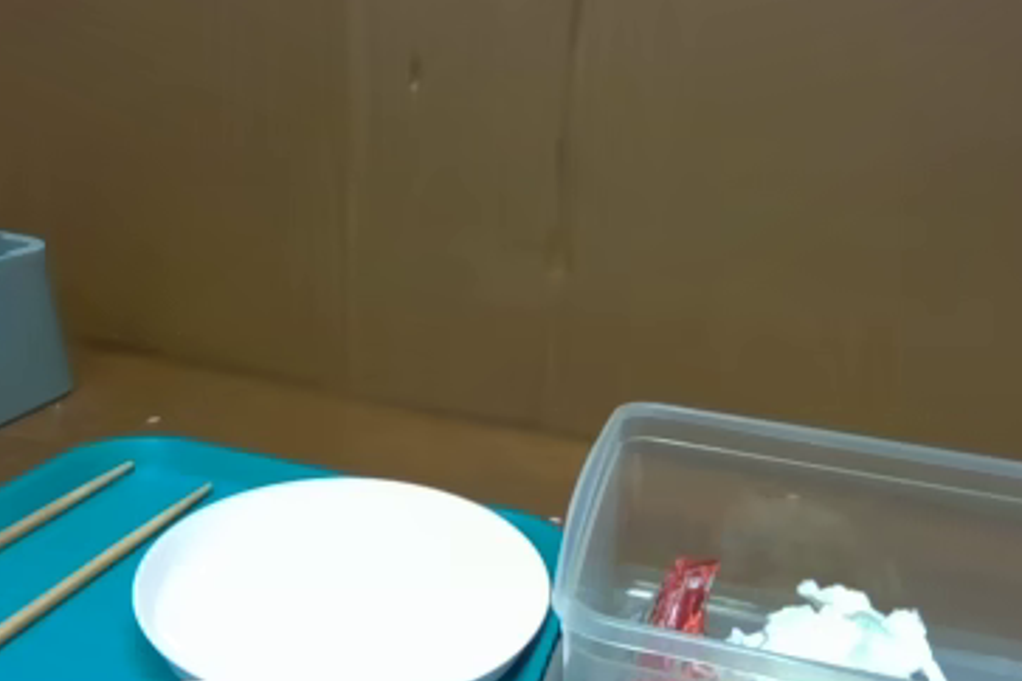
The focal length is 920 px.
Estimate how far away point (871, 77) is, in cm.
50.8
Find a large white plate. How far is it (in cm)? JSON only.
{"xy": [344, 589], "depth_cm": 43.6}
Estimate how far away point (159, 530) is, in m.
0.476
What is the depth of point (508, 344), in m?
0.633
